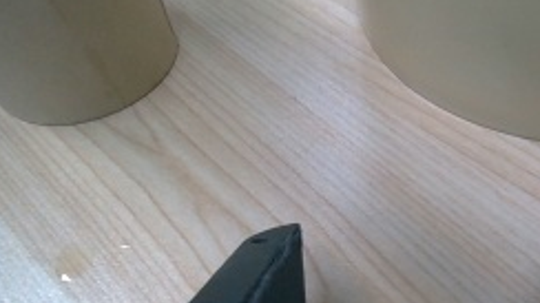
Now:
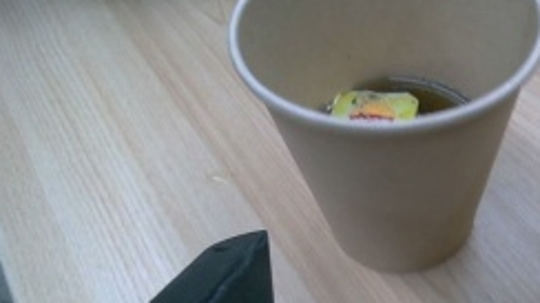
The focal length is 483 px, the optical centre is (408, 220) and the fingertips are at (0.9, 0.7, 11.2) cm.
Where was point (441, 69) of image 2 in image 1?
out of view
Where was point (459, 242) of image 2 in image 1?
[151, 82]
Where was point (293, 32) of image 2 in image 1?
out of view
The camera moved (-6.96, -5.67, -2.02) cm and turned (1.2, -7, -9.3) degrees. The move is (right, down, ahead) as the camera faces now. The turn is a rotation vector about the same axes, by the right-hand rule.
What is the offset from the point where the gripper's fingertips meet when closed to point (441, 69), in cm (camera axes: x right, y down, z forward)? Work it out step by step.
In image 1: out of view, so can't triangulate
Estimated depth ≈ 15.5 cm
Right of the camera = (x − centre x) × depth ÷ focal length = (441 − 408) × 15.5 ÷ 483 = 1.1 cm
Down from the camera = (y − centre y) × depth ÷ focal length = (69 − 220) × 15.5 ÷ 483 = -4.8 cm
Offset = (right, down, depth) − fingertips = (1.1, -4.8, 15.5) − (0.9, 0.7, 11.2) = (0.2, -5.5, 4.3) cm
Between the fingers? no
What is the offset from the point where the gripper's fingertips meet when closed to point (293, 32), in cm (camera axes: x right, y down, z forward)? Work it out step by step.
In image 1: out of view, so can't triangulate
Estimated depth ≈ 13.0 cm
Right of the camera = (x − centre x) × depth ÷ focal length = (293 − 408) × 13.0 ÷ 483 = -3.1 cm
Down from the camera = (y − centre y) × depth ÷ focal length = (32 − 220) × 13.0 ÷ 483 = -5.1 cm
Offset = (right, down, depth) − fingertips = (-3.1, -5.1, 13.0) − (0.9, 0.7, 11.2) = (-4.0, -5.8, 1.8) cm
Between the fingers? no
